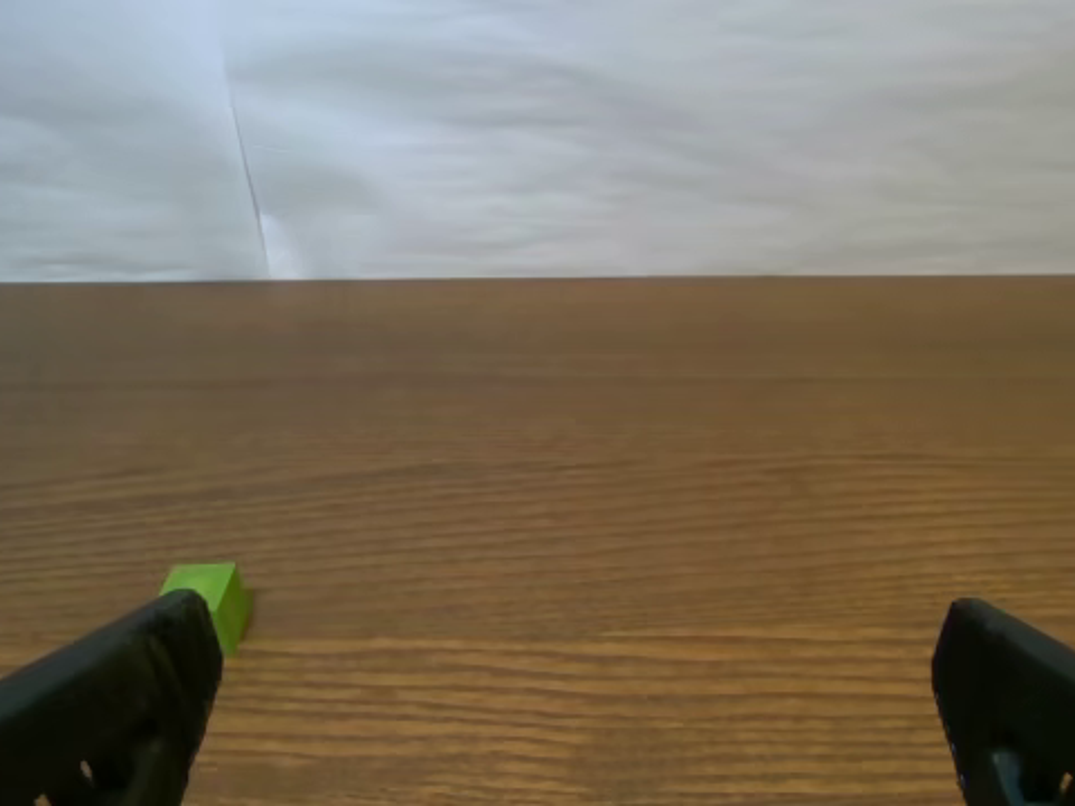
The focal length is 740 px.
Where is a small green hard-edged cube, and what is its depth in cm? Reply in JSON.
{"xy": [225, 589], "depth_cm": 30.0}
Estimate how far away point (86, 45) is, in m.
0.52
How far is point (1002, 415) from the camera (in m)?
0.46
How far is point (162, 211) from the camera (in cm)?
59.0
